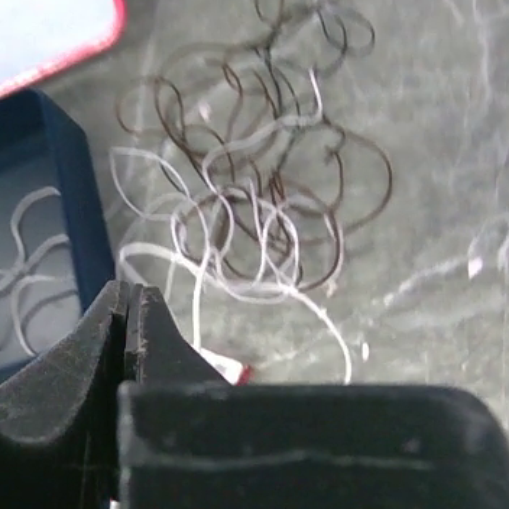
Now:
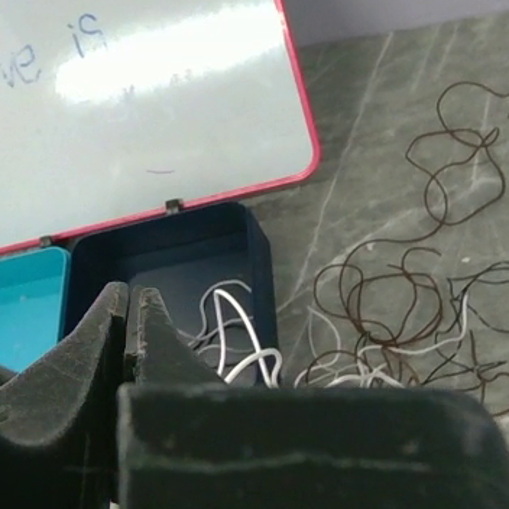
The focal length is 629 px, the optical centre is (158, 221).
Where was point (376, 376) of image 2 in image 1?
[234, 275]
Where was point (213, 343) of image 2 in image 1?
[37, 274]
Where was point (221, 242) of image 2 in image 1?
[24, 146]
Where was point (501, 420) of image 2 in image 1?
[383, 299]
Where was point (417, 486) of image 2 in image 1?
on the gripper
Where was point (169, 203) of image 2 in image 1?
out of view
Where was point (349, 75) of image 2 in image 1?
out of view
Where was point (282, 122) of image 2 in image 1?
out of view
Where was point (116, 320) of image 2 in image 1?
on the gripper
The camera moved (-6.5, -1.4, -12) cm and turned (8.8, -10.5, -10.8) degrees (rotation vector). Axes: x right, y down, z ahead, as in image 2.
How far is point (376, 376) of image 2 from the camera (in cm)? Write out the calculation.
Same point in image 1: (234, 275)
Lens distortion: small
Corrected for the turn = (234, 275) rotated by (-8.8, 10.5, 10.8) degrees = (336, 404)
Shift in x = 336 - 376 = -40 px
Pixels from centre = 336 - 158 = 178 px
Depth = (focal length × move right - pixels from centre × move ahead) / shift = (629 × (-6.5) - 178 × (-12)) / (-40) = (-4088.5 - (-2136)) / (-40) = -1952.5 / (-40) = 48.8 cm
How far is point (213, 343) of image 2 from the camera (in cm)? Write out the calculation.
Same point in image 1: (37, 274)
Lens distortion: small
Corrected for the turn = (37, 274) rotated by (-8.8, 10.5, 10.8) degrees = (135, 358)
Shift in x = 135 - 213 = -78 px
Pixels from centre = 135 - 158 = -23 px
Depth = (focal length × move right - pixels from centre × move ahead) / shift = (629 × (-6.5) - (-23) × (-12)) / (-78) = (-4088.5 - 276) / (-78) = -4364.5 / (-78) = 56.0 cm
